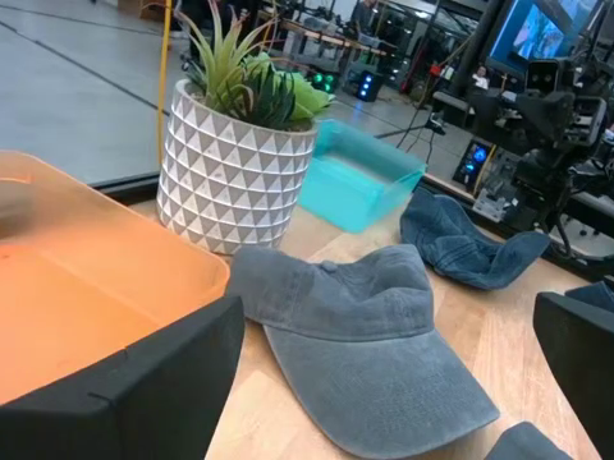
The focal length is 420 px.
Should the TCP slide left or right to align with the teal tray near (335, 193)? left
How much higher or lower than the tool line is the hat near (392, 396), as seen by the wrist camera? 129 mm down
In which direction and by how much should the end effector translate sideways to align with the orange tray near (65, 276)? 206 mm left
how much to nudge the hand left or right for the hat near (392, 396) 18 mm right
